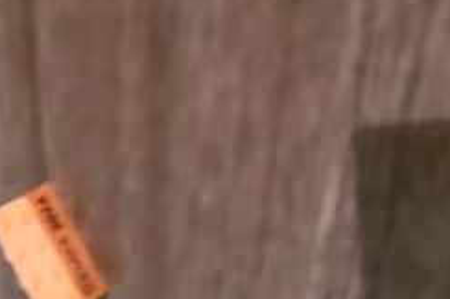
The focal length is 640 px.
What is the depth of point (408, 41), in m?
0.118
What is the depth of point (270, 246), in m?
0.147
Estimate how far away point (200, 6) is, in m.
0.137
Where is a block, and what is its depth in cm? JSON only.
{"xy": [35, 233], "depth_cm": 17.3}
